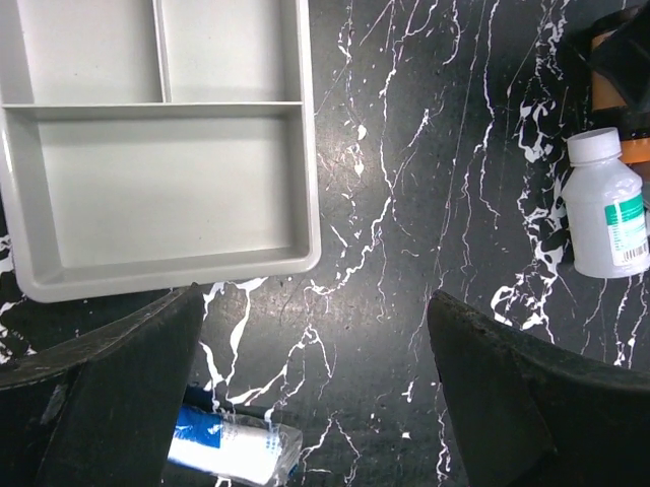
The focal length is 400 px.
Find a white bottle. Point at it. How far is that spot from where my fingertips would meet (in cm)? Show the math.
Where the fingertips would meet: pixel (312, 296), depth ≈ 14.9 cm
White bottle: pixel (601, 193), depth ≈ 26.5 cm
Ahead = object depth - fingertip depth = 26.5 - 14.9 = 11.6 cm
Right of the fingertips ≈ 19.3 cm
Down from the fingertips ≈ -5.5 cm
Total distance = √(ahead² + right² + down²) = √(11.6² + 19.3² + (-5.5)²) = 23.2 cm
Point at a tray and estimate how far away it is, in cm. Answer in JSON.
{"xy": [158, 156], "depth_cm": 21.7}
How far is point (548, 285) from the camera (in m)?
0.306
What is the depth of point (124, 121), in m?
0.210
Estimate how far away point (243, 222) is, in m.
0.235
